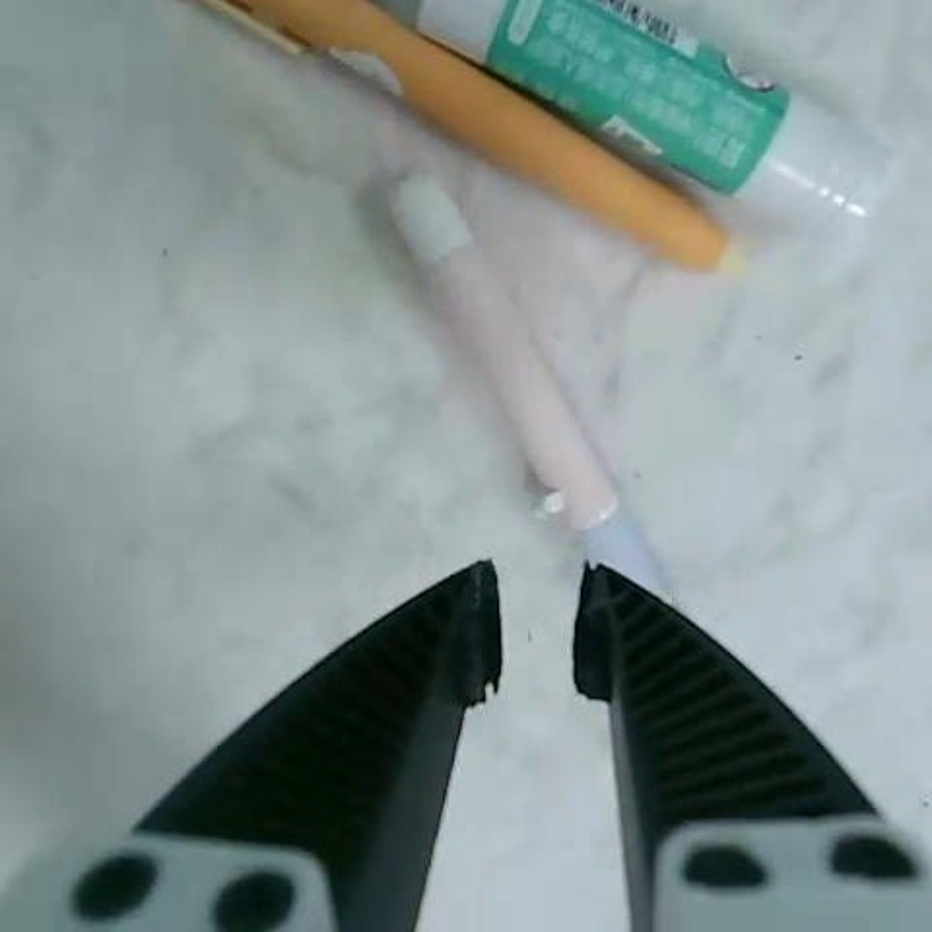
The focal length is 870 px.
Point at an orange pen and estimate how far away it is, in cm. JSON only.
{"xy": [492, 127], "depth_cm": 14.8}
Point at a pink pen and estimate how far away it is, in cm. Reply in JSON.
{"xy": [499, 358], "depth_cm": 16.7}
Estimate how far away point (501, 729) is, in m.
0.188
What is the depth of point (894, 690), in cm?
19.0
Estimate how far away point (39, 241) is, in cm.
15.9
